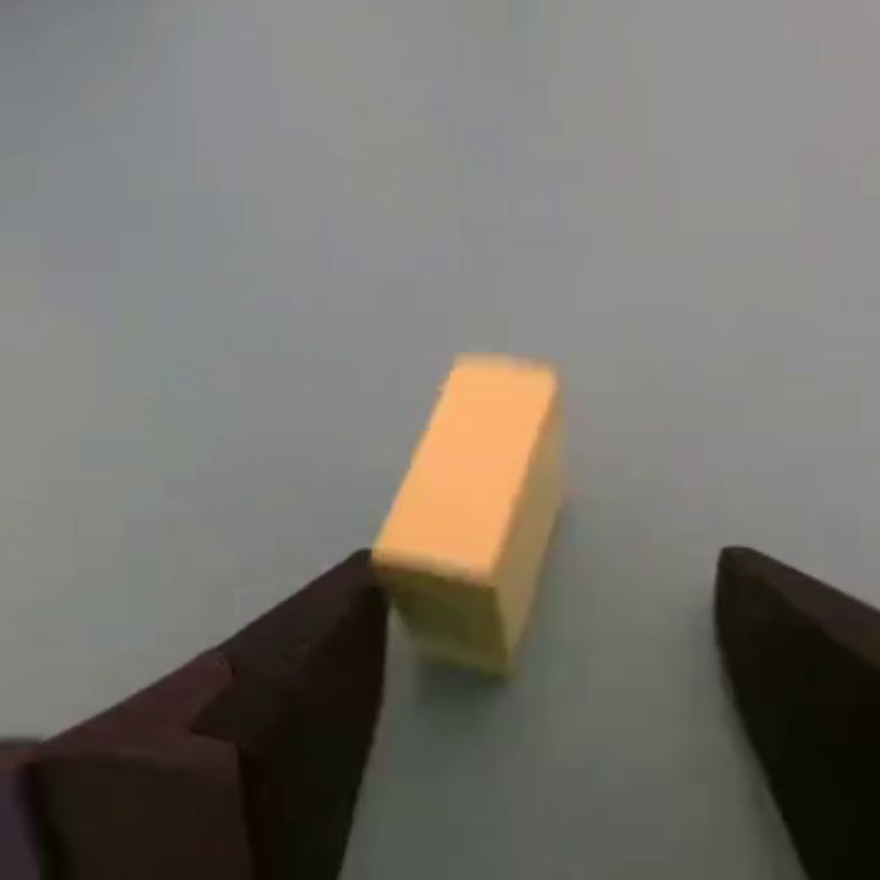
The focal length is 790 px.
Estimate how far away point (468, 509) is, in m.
0.093
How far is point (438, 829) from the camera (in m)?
0.104
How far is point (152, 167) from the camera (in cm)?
20.6
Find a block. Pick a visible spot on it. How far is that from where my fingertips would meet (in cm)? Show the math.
Where the fingertips would meet: pixel (549, 579), depth ≈ 10.9 cm
Block: pixel (477, 502), depth ≈ 9.4 cm
Forward = object depth - fingertip depth = 9.4 - 10.9 = -1.5 cm
Right of the fingertips ≈ -1.0 cm
Down from the fingertips ≈ -1.2 cm
Straight-line distance = sqrt(forward^2 + right^2 + down^2) = sqrt((-1.5)^2 + (-1.0)^2 + (-1.2)^2) = 2.2 cm
